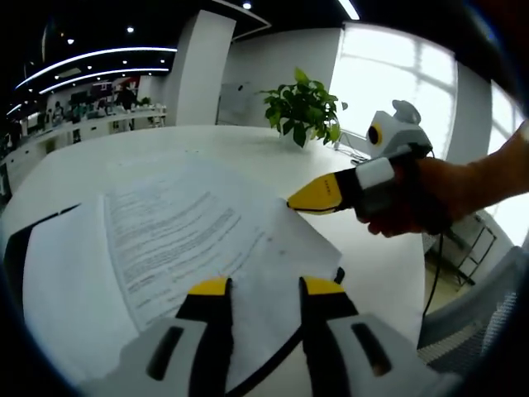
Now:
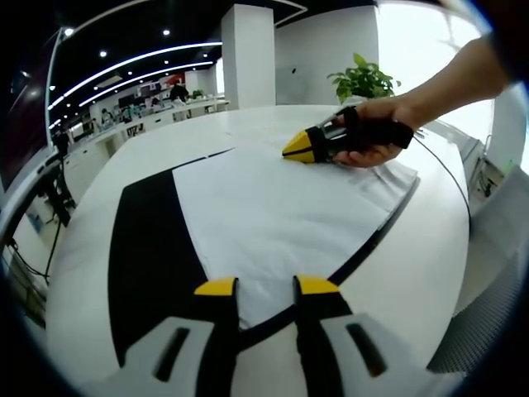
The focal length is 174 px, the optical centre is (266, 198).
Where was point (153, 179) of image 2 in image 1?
out of view
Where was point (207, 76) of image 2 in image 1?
[160, 83]
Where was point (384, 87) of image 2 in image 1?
[325, 109]
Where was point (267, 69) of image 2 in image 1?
[213, 83]
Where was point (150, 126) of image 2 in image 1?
[86, 135]
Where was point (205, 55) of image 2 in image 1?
[162, 61]
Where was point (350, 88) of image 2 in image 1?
[282, 108]
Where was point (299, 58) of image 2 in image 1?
[249, 75]
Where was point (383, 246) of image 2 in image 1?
out of view
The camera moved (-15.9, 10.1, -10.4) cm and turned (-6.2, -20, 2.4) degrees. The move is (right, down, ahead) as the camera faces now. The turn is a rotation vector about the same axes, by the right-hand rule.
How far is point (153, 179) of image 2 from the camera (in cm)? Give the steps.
In image 1: out of view, so can't triangulate
Depth by eye ~ 27.4 cm
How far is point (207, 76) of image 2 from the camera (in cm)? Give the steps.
In image 1: (160, 83)
Lens distortion: too large to triangulate
Depth by eye ~ 517.7 cm
